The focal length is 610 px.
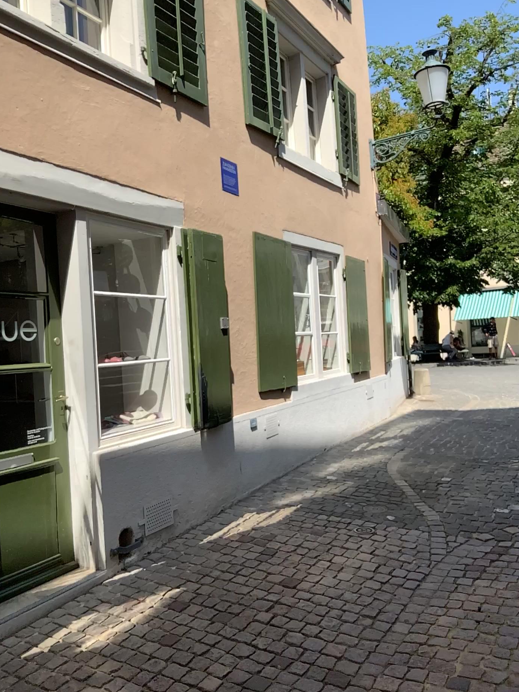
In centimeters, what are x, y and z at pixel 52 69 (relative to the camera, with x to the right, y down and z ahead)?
(-122, -163, 355)

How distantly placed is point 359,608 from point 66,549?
5.87 ft

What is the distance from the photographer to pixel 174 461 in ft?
14.5

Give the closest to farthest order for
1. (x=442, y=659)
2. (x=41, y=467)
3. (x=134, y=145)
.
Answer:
(x=442, y=659) < (x=41, y=467) < (x=134, y=145)

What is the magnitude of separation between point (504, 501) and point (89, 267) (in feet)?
11.4

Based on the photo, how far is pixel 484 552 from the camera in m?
3.76

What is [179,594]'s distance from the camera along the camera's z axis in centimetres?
341

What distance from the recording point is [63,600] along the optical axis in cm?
338

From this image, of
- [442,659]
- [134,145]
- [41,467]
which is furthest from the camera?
[134,145]

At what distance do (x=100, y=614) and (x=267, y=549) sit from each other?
118cm

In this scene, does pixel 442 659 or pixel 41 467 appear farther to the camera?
pixel 41 467

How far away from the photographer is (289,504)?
4.87 m

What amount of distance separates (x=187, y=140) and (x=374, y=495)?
3279 millimetres

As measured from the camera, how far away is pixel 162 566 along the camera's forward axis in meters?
3.78

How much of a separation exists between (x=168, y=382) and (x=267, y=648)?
86.4 inches

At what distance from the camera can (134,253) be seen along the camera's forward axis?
4.64 metres

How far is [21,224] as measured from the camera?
3914mm

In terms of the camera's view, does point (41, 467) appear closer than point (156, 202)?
Yes

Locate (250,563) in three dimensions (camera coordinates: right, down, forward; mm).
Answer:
(-59, 1356, 3787)

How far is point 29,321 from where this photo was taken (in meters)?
3.96

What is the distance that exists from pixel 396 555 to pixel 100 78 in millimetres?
3598

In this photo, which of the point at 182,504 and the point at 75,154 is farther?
the point at 182,504

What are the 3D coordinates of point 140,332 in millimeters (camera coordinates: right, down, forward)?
(-934, -108, 4731)
